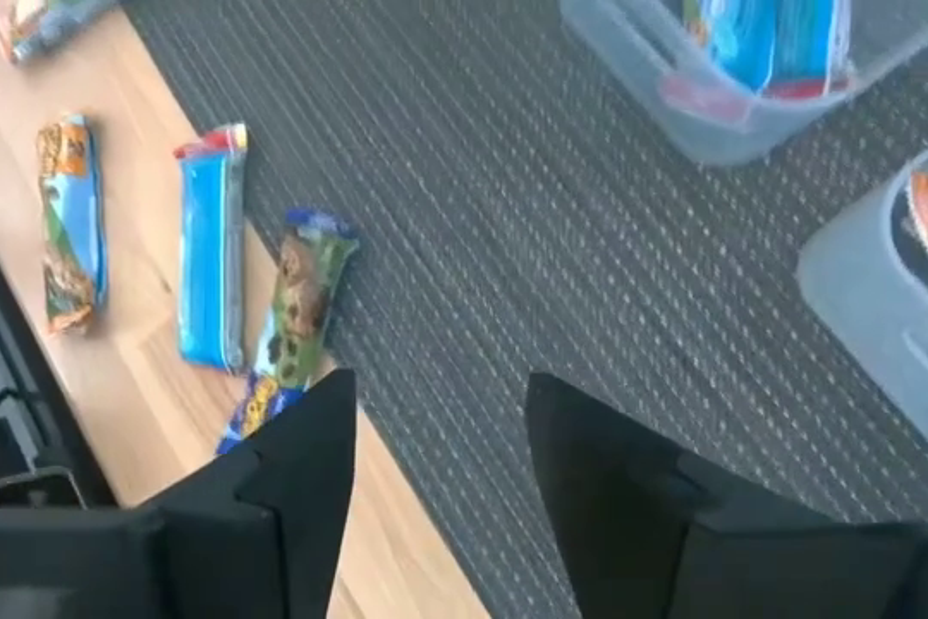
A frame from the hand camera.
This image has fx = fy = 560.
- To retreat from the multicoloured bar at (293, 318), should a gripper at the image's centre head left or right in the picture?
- Right
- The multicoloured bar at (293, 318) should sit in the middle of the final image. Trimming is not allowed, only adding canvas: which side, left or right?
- Left
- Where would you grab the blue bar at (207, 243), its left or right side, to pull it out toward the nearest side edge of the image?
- Left
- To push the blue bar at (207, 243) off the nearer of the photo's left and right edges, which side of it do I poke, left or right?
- Right
